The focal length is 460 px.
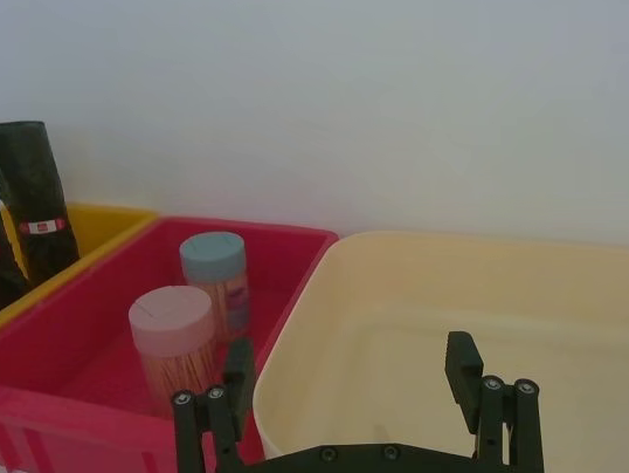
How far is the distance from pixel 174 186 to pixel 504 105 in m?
0.30

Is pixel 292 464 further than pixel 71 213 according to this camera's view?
No

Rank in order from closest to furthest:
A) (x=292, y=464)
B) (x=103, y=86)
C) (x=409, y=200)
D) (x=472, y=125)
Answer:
(x=292, y=464) → (x=472, y=125) → (x=409, y=200) → (x=103, y=86)

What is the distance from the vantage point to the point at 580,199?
33.7 cm

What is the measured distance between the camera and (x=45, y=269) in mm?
413

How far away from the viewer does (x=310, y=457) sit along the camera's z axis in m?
0.11

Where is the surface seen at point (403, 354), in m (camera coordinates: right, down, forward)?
(0.070, 0.092, 0.357)

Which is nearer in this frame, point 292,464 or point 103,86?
point 292,464

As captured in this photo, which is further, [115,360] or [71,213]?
[71,213]

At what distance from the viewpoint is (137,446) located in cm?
20.8

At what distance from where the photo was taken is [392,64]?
34.3 cm

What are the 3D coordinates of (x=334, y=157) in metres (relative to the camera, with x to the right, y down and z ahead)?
(0.017, -0.066, 0.389)

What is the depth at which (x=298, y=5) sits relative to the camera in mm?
347

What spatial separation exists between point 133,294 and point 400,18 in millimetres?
307

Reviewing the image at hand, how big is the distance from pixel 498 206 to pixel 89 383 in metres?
0.34

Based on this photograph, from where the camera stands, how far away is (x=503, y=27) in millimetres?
309

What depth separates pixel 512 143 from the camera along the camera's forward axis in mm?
336

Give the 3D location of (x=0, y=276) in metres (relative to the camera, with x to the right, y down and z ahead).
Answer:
(-0.224, 0.029, 0.332)

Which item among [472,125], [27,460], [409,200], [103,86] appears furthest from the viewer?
[103,86]

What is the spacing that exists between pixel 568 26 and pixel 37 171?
412 mm

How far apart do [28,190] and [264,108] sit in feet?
0.67

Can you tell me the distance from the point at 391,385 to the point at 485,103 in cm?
21.6

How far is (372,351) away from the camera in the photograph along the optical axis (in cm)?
36.1
